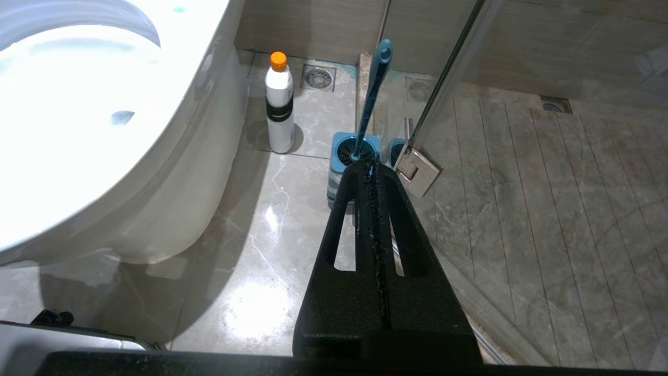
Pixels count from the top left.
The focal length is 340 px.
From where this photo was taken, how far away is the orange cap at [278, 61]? 677mm
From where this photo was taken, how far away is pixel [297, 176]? 854mm
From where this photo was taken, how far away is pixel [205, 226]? 745mm
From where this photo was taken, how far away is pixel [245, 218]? 774mm
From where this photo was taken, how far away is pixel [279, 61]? 678mm
